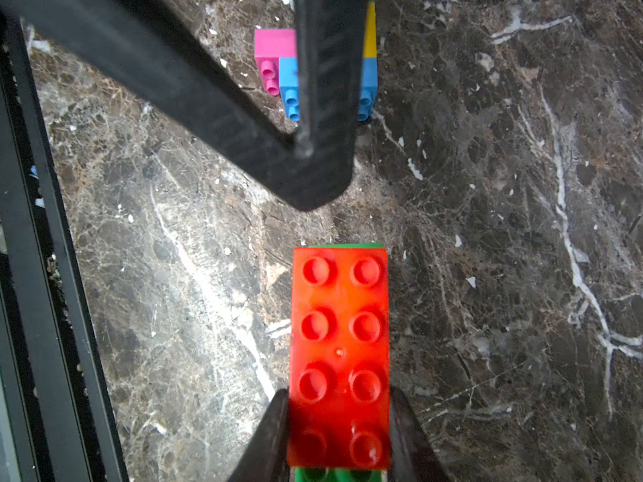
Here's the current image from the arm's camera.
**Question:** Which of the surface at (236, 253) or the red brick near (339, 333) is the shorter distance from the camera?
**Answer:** The red brick near (339, 333).

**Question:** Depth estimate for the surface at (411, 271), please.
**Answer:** About 18.8 cm.

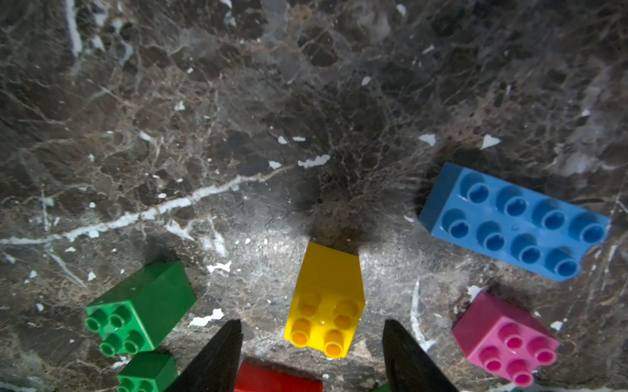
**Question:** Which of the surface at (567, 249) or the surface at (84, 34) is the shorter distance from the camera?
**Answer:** The surface at (567, 249).

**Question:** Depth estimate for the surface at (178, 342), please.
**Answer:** About 17.4 cm.

